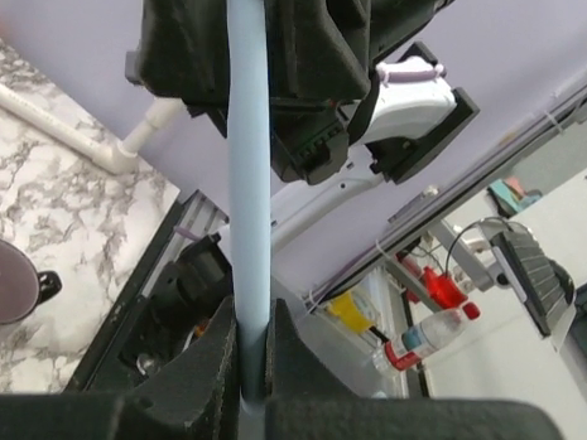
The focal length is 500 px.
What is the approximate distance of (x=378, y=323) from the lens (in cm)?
112.2

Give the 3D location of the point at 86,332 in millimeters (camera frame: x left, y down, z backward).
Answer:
(232, 126, -540)

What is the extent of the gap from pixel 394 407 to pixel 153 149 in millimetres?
880

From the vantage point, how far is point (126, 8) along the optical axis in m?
0.766

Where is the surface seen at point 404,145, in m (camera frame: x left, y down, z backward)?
(-0.114, -0.076, -0.519)

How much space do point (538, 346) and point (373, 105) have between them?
267.1cm

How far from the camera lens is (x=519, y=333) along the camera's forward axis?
2768mm

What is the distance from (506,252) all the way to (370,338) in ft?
1.500

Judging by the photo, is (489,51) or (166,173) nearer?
(489,51)

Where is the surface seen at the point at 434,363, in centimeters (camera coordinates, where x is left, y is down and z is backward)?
(-90.8, 92.6, -315.5)

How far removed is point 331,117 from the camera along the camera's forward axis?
29.2 cm

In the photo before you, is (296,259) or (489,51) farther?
(296,259)

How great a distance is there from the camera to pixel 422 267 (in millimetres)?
1593

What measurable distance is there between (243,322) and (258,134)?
0.045m

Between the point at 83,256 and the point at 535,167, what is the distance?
12.223 ft

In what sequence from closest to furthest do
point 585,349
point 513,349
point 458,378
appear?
point 585,349 → point 513,349 → point 458,378

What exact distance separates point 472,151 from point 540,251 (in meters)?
0.209

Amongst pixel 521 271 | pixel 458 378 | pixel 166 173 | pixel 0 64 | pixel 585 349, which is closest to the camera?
pixel 521 271

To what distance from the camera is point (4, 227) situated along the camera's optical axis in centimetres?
54.8

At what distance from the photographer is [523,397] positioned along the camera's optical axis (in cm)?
249.0

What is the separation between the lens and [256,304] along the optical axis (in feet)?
0.382

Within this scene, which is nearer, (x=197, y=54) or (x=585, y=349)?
(x=197, y=54)

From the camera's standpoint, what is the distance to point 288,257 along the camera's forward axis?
36.81 inches
